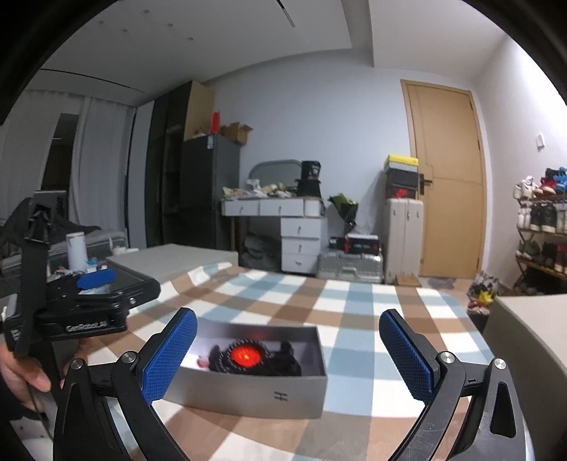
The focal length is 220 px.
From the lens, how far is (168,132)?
2153mm

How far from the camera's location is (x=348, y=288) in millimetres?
555

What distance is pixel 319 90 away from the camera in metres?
1.949

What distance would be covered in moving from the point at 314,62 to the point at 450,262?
2.710 meters

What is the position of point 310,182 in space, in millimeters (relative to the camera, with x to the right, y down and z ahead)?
(179, -532, 1770)

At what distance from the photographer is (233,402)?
0.166 metres

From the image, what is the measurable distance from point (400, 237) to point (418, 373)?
5.381ft

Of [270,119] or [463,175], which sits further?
[270,119]

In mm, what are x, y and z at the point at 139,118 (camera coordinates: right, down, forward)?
(-2238, -1916, 2271)

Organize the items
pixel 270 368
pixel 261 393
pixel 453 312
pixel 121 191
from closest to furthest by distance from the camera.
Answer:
pixel 261 393, pixel 270 368, pixel 453 312, pixel 121 191

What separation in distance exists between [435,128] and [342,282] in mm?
2157

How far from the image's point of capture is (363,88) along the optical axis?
5.905 feet

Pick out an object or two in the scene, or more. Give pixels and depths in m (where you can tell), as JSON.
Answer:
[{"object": "grey box", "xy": [247, 396], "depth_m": 0.164}, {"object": "dark bead bracelet", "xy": [245, 358]}]

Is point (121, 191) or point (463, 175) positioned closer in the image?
point (463, 175)

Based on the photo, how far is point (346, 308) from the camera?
436 millimetres

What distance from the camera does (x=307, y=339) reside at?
10.04 inches

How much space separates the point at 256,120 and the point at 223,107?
1.956 feet

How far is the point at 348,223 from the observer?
1.956 metres
